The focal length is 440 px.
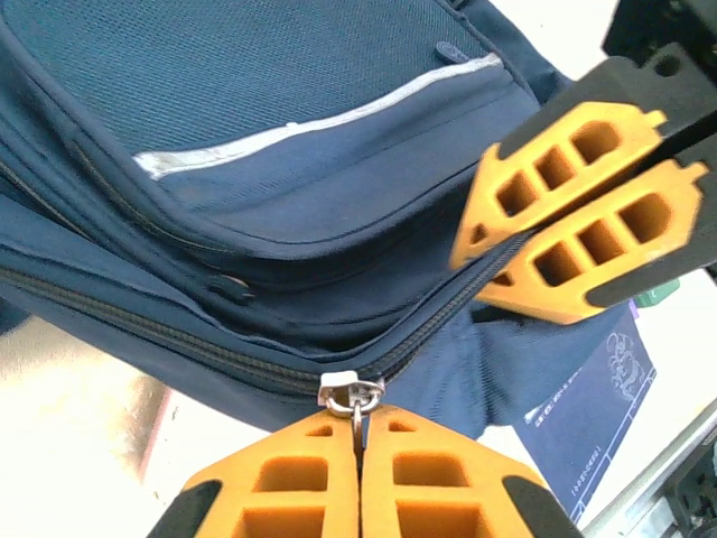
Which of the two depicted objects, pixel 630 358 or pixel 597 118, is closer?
pixel 597 118

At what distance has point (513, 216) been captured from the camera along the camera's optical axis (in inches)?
4.86

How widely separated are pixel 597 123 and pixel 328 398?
0.10 metres

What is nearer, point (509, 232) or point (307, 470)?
point (307, 470)

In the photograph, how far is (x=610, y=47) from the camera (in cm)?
13.4

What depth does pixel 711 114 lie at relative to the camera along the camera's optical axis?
0.10 meters

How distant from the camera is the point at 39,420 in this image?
0.652ft

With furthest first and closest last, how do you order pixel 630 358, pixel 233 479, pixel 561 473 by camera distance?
1. pixel 630 358
2. pixel 561 473
3. pixel 233 479

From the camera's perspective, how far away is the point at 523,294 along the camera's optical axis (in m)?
0.12

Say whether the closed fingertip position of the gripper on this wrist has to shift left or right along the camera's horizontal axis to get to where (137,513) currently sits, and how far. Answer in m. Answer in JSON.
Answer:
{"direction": "left", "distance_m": 0.104}

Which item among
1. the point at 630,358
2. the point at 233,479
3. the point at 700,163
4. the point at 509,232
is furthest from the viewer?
the point at 630,358

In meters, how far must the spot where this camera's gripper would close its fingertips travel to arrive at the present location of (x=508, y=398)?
0.07

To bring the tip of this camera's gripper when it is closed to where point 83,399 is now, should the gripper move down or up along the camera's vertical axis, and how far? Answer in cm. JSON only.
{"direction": "down", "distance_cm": 3.0}

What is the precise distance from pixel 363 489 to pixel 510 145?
0.10m

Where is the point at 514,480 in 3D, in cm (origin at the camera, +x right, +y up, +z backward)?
(2.3, -3.1, -6.2)

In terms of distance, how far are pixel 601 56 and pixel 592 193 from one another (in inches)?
21.39

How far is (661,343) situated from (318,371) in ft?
1.58

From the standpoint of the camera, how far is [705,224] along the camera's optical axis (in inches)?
3.93

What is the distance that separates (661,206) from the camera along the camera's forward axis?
10.5 centimetres

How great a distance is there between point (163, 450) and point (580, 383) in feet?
1.04

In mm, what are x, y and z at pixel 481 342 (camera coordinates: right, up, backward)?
(40, -24, -138)

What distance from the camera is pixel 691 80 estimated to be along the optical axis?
0.348ft

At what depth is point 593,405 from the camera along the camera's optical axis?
359 mm

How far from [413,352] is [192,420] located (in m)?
0.15

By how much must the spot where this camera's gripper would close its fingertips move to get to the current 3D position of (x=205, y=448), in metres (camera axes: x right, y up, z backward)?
(-0.070, -0.051, -0.110)

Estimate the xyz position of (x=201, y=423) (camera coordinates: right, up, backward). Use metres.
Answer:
(-0.072, -0.074, -0.205)
